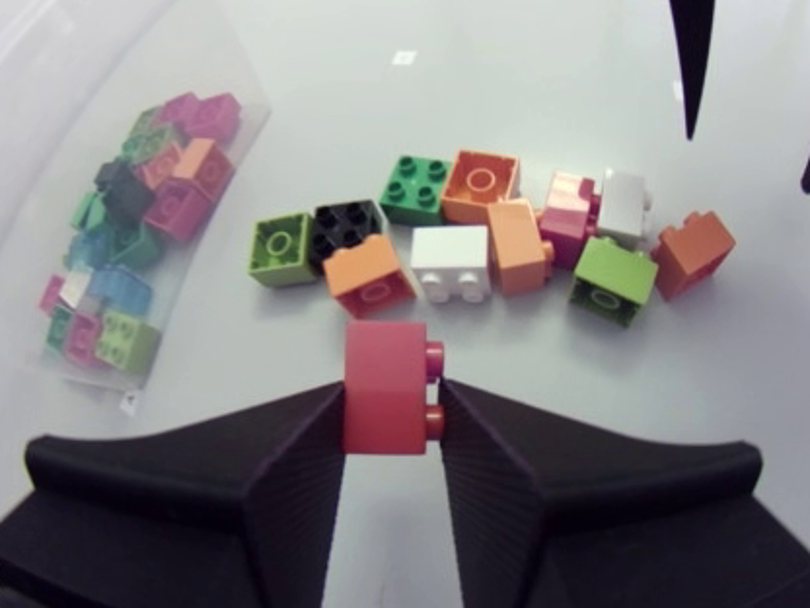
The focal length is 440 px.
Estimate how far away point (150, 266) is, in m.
0.228
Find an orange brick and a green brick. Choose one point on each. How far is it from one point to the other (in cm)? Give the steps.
Orange brick: at (520, 250), depth ≈ 17.2 cm
Green brick: at (616, 273), depth ≈ 15.7 cm
Gap across the image ≈ 3.7 cm
Depth gap = 17.2 − 15.7 = 1.5 cm
Straight-line distance = √(gap across the image² + depth gap²) = √(3.7² + 1.5²) = 4.0 cm
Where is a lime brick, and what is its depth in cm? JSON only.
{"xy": [279, 267], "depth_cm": 21.3}
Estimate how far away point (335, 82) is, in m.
0.301
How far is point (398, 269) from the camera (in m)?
0.185
